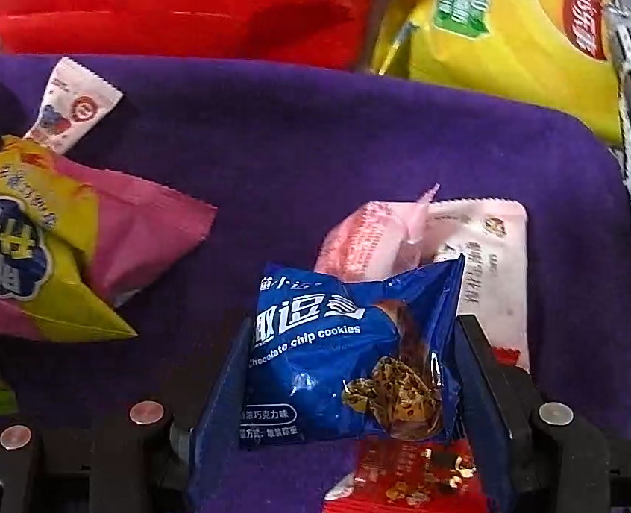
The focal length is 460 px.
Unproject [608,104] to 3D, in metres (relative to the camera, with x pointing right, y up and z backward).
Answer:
(0.149, 0.074, -0.189)

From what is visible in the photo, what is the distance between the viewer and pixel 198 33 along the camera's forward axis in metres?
0.19

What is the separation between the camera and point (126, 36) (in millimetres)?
200

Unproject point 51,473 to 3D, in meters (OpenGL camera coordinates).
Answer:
(-0.048, -0.040, -0.067)

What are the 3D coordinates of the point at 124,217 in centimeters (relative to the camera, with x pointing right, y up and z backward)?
(-6.8, 1.3, -15.2)

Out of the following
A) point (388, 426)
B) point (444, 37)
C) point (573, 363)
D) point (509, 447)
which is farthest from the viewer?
point (444, 37)

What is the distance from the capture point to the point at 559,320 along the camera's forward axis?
0.15 m

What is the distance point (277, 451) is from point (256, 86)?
0.15 m

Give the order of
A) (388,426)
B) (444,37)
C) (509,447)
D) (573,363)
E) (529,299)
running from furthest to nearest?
(444,37) → (529,299) → (573,363) → (388,426) → (509,447)

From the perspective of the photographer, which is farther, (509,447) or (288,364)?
(288,364)

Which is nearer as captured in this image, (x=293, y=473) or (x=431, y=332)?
(x=431, y=332)

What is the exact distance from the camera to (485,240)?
0.17 m

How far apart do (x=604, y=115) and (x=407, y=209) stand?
132 mm

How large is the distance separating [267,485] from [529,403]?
10.4 cm

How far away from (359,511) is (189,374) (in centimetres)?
8.6

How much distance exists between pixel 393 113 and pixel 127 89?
0.13 metres

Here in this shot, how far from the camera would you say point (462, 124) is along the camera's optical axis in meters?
0.18

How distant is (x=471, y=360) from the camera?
0.10 meters

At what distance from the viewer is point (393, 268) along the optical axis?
0.466 feet

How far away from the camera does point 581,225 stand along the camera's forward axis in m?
0.16

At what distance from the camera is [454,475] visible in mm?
134

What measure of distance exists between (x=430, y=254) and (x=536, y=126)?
3.04 inches

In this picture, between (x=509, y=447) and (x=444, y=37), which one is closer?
(x=509, y=447)
